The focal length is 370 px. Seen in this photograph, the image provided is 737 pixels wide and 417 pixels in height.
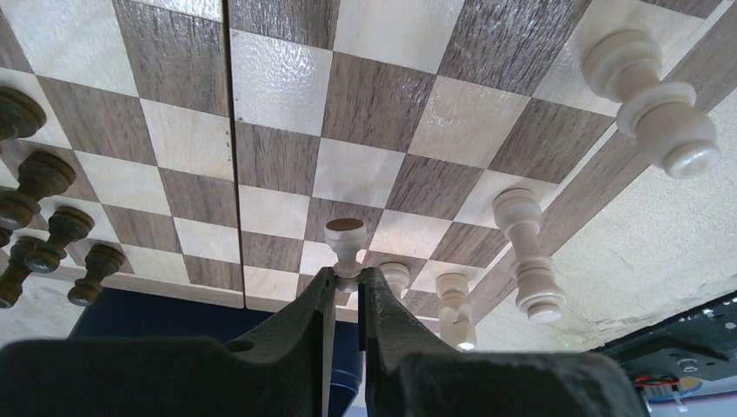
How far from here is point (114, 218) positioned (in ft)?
0.541

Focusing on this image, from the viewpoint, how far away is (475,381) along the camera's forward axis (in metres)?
0.032

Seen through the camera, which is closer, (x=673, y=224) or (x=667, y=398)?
(x=673, y=224)

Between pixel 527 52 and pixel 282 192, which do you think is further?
pixel 282 192

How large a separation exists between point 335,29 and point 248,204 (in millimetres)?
83

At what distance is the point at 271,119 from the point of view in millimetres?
120

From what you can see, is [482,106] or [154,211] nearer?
[482,106]

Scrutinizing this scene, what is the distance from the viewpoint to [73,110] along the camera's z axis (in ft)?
0.396

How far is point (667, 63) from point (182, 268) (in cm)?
21.6

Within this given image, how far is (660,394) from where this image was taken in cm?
37.8

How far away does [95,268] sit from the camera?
17.8cm

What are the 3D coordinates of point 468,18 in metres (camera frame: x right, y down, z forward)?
(0.024, -0.049, 0.094)

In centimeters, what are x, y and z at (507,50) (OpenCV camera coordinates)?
(3.6, -4.4, 10.0)

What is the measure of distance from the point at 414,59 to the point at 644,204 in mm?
149

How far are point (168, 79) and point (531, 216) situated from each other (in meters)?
0.127

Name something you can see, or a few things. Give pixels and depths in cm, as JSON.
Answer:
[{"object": "small pale tan pawn", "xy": [345, 246], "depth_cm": 13.8}]

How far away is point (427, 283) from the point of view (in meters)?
0.197

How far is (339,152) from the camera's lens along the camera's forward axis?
0.130m
